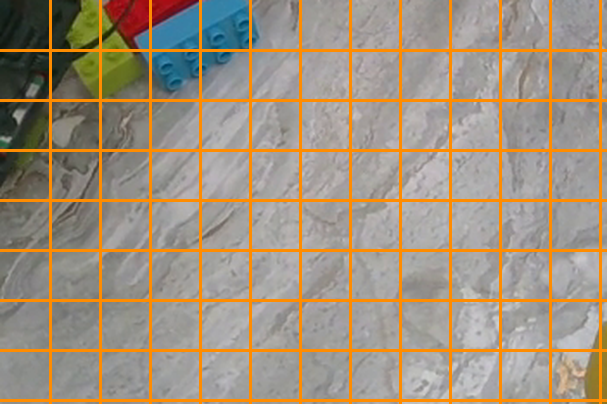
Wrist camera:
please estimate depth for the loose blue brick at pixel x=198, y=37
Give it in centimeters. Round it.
37

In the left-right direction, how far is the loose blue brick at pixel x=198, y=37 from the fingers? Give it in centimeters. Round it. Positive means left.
3

